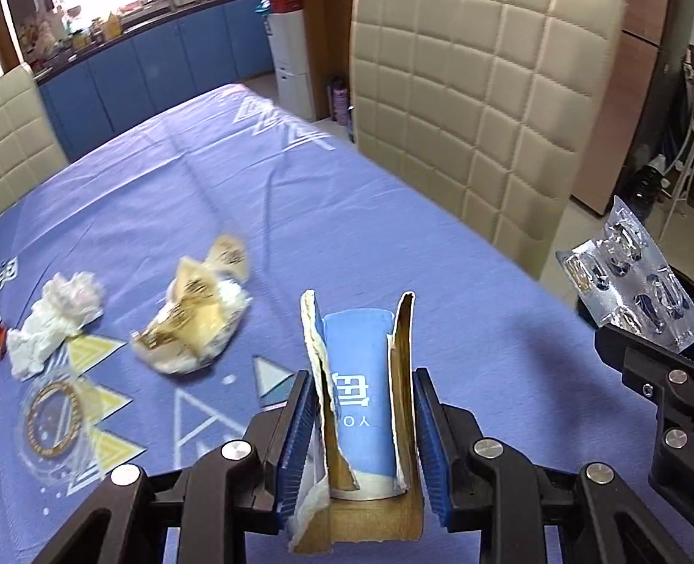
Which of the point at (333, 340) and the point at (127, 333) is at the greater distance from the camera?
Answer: the point at (127, 333)
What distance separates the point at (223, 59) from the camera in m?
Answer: 2.51 m
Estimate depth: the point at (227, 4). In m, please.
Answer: 2.20 m
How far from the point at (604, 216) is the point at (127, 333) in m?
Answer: 1.70 m
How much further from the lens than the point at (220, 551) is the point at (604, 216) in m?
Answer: 1.28 m
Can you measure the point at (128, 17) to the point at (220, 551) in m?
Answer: 3.50 m
